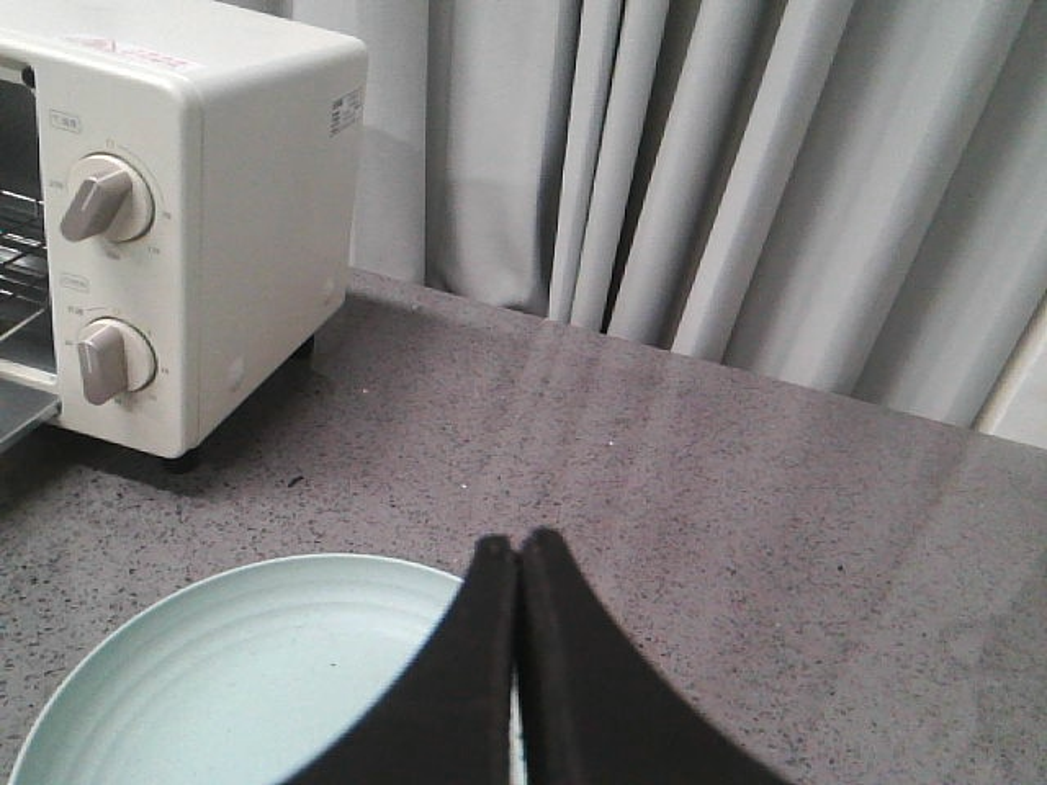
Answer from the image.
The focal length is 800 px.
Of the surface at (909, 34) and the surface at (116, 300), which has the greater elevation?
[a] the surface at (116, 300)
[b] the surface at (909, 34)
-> b
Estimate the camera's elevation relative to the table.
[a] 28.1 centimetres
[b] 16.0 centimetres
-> a
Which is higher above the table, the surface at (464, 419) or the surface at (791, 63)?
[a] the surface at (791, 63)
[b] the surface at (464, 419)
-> a
